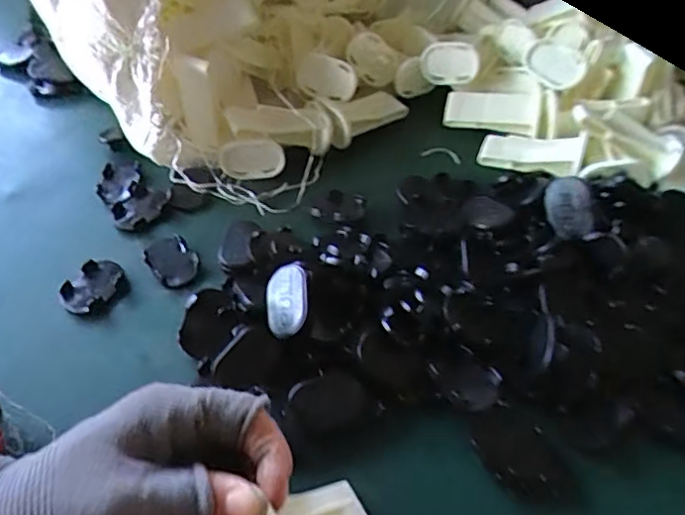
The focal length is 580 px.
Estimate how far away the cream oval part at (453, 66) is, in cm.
51.3
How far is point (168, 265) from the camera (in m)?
0.39
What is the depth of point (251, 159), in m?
0.44
